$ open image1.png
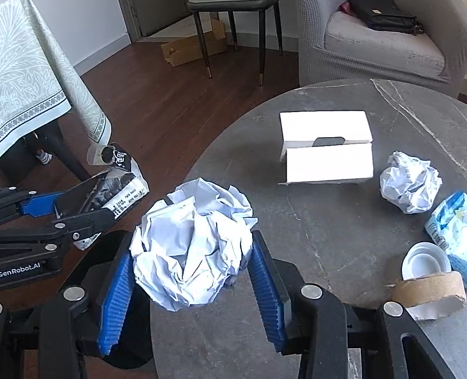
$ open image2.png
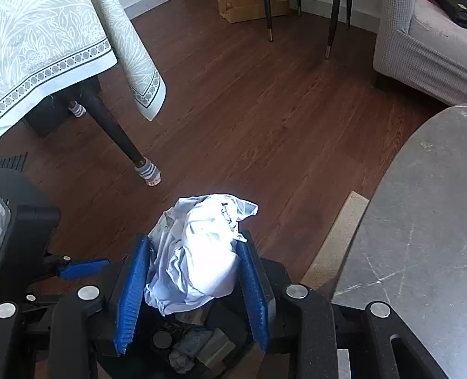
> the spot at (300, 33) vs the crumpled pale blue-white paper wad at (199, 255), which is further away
the spot at (300, 33)
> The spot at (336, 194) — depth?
0.756 m
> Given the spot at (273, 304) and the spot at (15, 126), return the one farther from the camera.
the spot at (15, 126)
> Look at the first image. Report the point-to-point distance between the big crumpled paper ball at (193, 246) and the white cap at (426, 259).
0.180 m
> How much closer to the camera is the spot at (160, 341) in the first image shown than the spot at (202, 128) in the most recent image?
0.768 m
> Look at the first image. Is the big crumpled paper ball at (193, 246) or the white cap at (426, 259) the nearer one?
the big crumpled paper ball
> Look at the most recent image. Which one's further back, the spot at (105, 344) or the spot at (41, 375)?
the spot at (41, 375)
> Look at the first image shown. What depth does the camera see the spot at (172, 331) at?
0.165 m
